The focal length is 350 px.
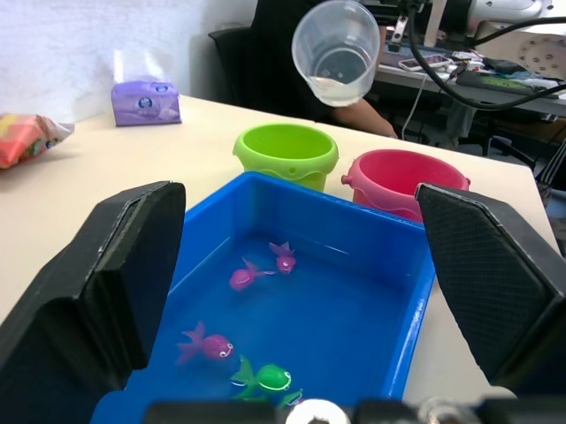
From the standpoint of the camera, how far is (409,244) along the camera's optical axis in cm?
29.3

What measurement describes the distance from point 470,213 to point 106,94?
2.577 feet

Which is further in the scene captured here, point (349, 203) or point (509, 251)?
point (349, 203)

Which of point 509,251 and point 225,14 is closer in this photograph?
point 509,251

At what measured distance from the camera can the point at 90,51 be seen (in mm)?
656

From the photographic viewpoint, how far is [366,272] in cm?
31.9

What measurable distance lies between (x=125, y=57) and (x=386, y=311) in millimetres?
722

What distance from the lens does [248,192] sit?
0.34 m

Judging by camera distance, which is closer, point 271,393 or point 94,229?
point 94,229

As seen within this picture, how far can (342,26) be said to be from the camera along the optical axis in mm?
345

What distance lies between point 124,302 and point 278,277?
27.3 cm

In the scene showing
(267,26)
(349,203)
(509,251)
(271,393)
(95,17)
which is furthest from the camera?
(267,26)

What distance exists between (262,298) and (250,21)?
955mm

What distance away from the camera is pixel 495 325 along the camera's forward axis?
2.62 inches

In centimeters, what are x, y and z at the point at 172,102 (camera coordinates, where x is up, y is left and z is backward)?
(20.7, 20.9, -65.9)

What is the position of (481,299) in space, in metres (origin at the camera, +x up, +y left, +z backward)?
(-0.018, -0.041, -0.070)

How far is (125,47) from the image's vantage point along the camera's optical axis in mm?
716

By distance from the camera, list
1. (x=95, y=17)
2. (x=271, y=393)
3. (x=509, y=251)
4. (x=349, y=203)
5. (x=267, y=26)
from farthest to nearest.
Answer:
(x=267, y=26) → (x=95, y=17) → (x=349, y=203) → (x=271, y=393) → (x=509, y=251)

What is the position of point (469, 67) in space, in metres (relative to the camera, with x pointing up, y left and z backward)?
(0.504, -0.661, -1.208)

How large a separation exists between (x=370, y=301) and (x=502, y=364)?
0.824 feet

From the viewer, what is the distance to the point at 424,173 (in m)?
0.39

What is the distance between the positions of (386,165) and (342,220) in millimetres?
115

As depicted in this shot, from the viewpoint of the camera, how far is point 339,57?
0.36 meters
